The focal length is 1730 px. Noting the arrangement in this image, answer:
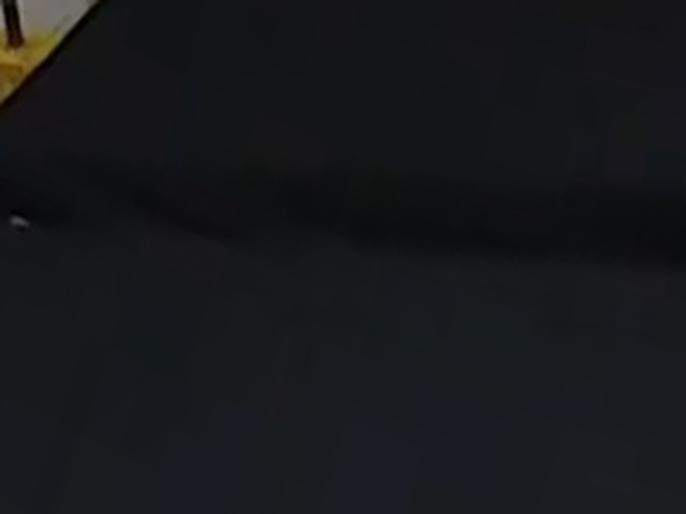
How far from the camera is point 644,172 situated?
97.9 cm

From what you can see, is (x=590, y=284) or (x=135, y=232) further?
(x=135, y=232)

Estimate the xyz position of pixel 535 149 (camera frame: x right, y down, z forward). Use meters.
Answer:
(0.116, -0.065, 1.053)

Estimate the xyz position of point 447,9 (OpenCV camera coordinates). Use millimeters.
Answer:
(72, -171, 1193)

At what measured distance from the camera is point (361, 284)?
39.74 inches

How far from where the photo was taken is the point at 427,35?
1188 mm

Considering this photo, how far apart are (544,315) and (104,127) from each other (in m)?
0.281

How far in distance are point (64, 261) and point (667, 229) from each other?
377 millimetres

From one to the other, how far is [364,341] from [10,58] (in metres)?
0.387

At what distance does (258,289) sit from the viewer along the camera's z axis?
1041 mm

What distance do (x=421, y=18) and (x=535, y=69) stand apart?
0.298 feet

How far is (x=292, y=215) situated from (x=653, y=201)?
20.2 centimetres

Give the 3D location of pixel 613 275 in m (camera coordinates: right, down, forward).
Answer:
(0.146, 0.010, 0.950)

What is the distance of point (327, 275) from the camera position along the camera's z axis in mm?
1017

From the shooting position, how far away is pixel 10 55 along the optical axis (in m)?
1.245

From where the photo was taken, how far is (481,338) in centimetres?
98.9

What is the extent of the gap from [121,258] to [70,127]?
3.64 inches

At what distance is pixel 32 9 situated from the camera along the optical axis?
63.18 inches

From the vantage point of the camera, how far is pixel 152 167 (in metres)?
1.016
